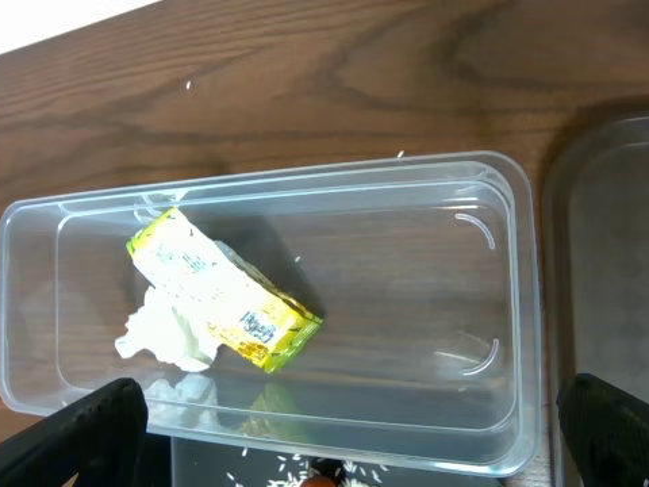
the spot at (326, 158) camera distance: 31.3 cm.
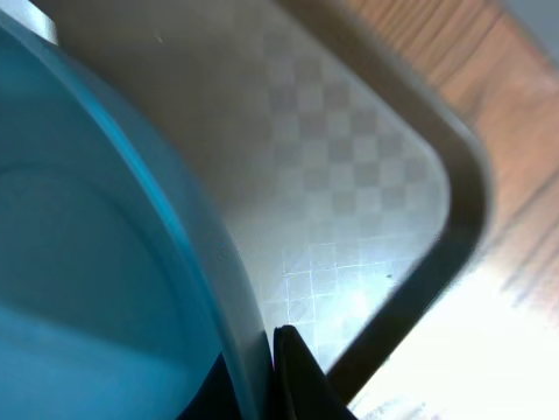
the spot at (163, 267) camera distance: 11.4 cm.
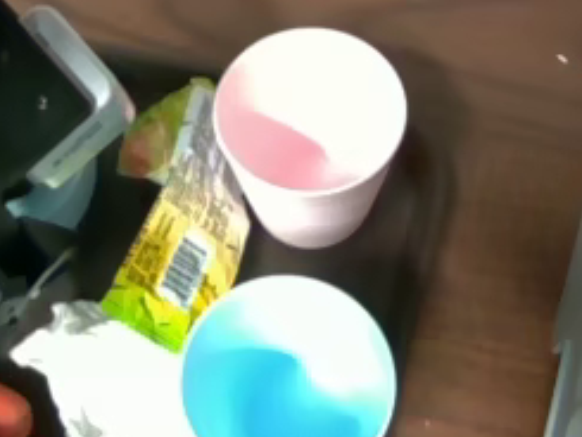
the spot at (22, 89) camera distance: 22.1 cm.
